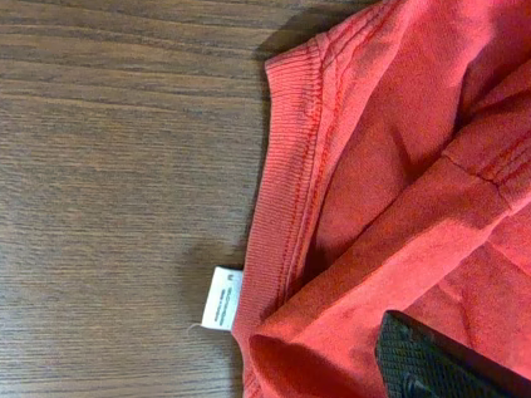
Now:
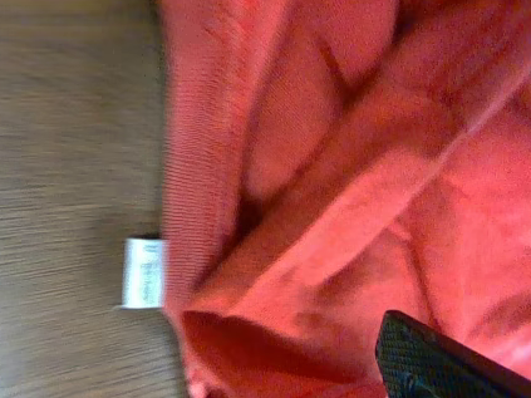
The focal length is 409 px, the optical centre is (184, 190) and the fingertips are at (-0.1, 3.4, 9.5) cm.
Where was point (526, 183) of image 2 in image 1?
out of view
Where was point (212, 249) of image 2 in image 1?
[283, 284]
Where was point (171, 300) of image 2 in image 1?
[240, 325]
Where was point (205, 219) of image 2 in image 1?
[280, 258]
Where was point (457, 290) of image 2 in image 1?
[506, 359]
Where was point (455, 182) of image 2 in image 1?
[505, 254]
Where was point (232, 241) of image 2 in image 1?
[302, 279]
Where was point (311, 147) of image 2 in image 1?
[378, 209]
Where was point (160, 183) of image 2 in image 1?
[249, 224]
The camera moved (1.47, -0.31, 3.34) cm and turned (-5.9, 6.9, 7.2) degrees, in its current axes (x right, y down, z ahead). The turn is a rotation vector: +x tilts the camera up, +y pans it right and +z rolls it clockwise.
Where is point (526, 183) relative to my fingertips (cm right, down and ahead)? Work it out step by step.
Match in image 1: out of view, so can't triangulate
Depth ~ 16.5 cm
Right of the camera ~ 14.0 cm
Down from the camera ~ -0.3 cm
Offset = (right, down, depth) - fingertips = (14.0, -0.3, 16.5) - (-0.1, 3.4, 9.5) = (14.1, -3.7, 7.0) cm
Between the fingers? no
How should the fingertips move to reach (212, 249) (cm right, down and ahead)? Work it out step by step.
Match in image 1: (283, 284)
Lens distortion: small
With the camera's turn undone = (283, 284) rotated by (5.9, -6.9, -7.2) degrees = (239, 229)
Disparity in x = 239 - 212 = 27 px
Pixels from centre = 239 - 184 = 55 px
Depth = (focal length * move right - pixels from centre * move ahead) / disparity = (409 * 1.47 - 55 * 3.34) / 27 = (601.23 - 183.7) / 27 = 417.53 / 27 = 15.5 cm
Right of the camera = (x - centre x) * depth / focal length = (212 - 184) * 15.5 / 409 = 1.1 cm
Down from the camera = (y - centre y) * depth / focal length = (249 - 190) * 15.5 / 409 = 2.2 cm
Offset = (right, down, depth) - fingertips = (1.1, 2.2, 15.5) - (-0.1, 3.4, 9.5) = (1.2, -1.2, 6.0) cm
Between the fingers? no
